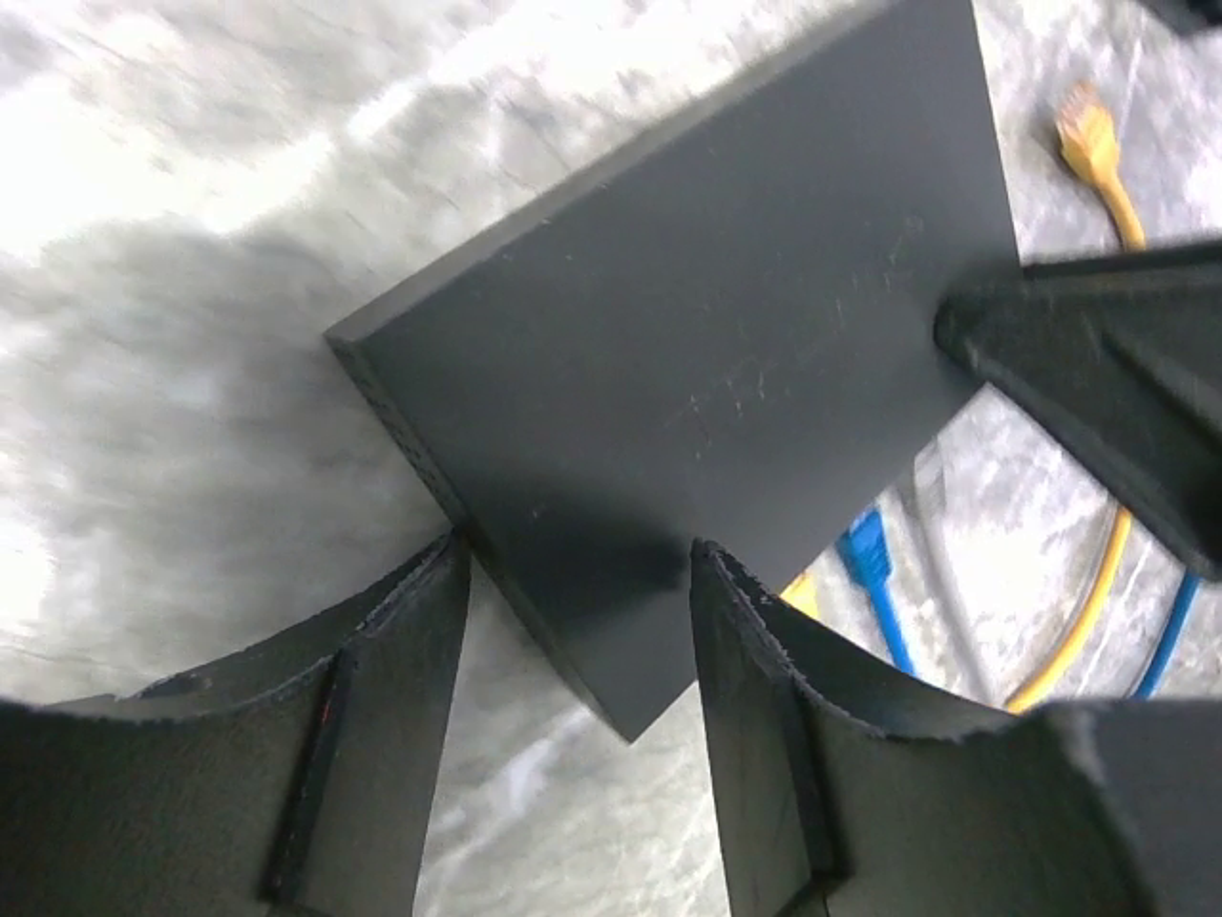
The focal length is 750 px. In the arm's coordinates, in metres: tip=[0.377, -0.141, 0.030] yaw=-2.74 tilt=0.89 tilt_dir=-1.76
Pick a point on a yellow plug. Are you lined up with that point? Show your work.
Yellow plug: pixel (1083, 119)
Where the gripper would land, going straight down: (578, 552)
Gap right in the image ≈ 0.193 m
Gap up in the image ≈ 0.111 m
Image right, in the arm's axes = (cos(yaw), sin(yaw)) = (cos(-2.74), sin(-2.74)) = (-0.920, -0.391)
Image up, in the arm's axes = (-sin(yaw), cos(yaw)) = (0.391, -0.920)
Move = gap right × image right + gap up × image up = 0.193 × (-0.920, -0.391) + 0.111 × (0.391, -0.920) = (-0.134, -0.178) m
Goal = tip + move = (0.377, -0.141) + (-0.134, -0.178) = (0.243, -0.319) m
Distance to move = √((-0.134)² + (-0.178)²) = 0.223 m
Lined up (within 0.02 m)? 0.223 ≥ 0.02, so no
